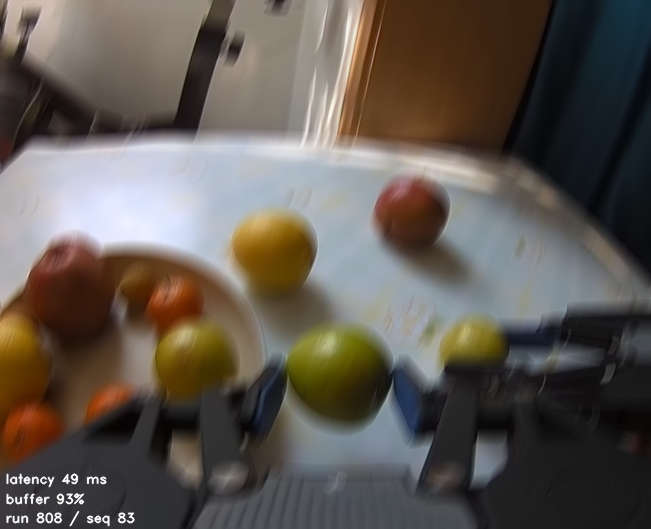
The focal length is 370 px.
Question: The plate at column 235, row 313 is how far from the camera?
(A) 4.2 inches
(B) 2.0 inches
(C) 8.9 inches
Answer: C

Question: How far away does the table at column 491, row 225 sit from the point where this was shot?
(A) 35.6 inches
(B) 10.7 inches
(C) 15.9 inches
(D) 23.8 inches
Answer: C

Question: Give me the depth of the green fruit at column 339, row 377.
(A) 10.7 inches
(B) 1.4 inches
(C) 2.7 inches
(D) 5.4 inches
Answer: D

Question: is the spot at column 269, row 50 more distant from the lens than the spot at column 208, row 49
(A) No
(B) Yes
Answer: B

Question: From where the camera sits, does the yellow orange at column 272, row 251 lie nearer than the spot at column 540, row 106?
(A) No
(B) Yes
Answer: B

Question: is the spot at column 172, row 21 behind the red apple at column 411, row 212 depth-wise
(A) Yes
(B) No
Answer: A

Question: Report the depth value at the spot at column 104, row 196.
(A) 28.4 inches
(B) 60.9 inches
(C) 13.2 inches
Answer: C

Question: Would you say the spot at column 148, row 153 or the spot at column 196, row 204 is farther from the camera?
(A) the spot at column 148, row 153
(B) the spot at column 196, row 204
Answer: A

